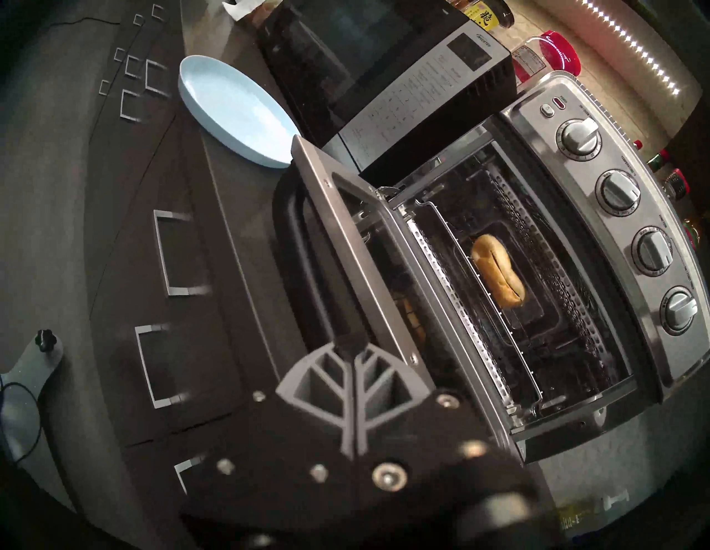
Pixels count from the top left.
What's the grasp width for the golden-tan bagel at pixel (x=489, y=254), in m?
Somewhere near 0.038 m.
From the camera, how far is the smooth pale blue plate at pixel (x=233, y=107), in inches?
12.4 in from the camera.
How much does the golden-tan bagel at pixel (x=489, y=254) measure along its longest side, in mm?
That's around 100 mm.
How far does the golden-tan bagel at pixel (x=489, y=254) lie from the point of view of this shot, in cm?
I'd say 33.7 cm.
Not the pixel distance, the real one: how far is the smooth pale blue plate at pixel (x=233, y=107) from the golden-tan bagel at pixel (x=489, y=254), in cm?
Looks like 37.6 cm.
